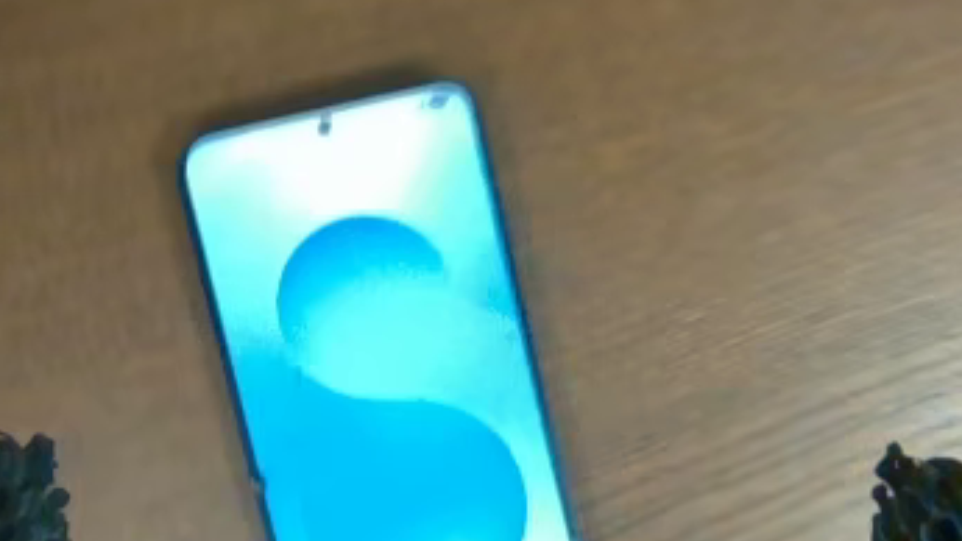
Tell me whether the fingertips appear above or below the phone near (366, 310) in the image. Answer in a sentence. The fingertips appear below the phone near (366, 310) in the image.
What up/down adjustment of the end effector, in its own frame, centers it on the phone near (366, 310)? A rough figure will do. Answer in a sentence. In the gripper frame, the vertical correction needed to align with the phone near (366, 310) is 6 cm down.
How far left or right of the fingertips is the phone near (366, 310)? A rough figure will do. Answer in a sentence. In the left-right direction, the phone near (366, 310) is displaced from the claw by 3 cm left.
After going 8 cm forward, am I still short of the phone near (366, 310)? Yes.
